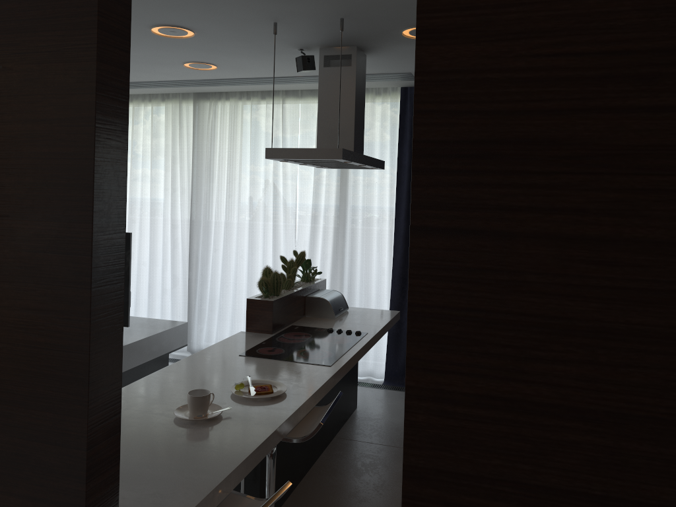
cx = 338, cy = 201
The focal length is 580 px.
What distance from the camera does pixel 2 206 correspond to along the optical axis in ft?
4.15

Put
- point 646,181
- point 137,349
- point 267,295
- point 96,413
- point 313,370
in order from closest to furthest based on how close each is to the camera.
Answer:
point 646,181 < point 96,413 < point 313,370 < point 267,295 < point 137,349

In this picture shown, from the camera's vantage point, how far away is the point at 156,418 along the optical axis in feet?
7.11

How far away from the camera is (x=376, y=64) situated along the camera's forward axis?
4155mm

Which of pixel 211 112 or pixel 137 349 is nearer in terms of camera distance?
pixel 137 349

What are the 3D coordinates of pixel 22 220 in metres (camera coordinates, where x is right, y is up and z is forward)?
(-0.67, -0.04, 1.25)

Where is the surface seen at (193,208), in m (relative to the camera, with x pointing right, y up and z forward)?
(-1.40, -0.07, 5.65)

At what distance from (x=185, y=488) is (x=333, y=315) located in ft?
7.74

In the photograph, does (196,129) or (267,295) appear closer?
(267,295)

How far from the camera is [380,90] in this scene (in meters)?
5.15

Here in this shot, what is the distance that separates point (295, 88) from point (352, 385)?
8.46ft

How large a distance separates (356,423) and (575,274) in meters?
3.53

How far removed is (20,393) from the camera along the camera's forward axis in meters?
1.25

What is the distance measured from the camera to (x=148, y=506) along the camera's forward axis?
1.57 meters

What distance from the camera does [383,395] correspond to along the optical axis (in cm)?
474

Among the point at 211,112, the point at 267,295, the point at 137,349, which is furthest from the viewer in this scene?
the point at 211,112

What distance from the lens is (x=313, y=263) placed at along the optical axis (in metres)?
5.27

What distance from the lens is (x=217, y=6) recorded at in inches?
117

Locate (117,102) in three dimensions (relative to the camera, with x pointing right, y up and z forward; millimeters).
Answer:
(-476, 213, 1258)

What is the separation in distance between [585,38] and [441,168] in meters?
0.30

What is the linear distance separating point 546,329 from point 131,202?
548cm

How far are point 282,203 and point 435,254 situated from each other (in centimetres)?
448

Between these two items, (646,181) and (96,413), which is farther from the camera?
(96,413)
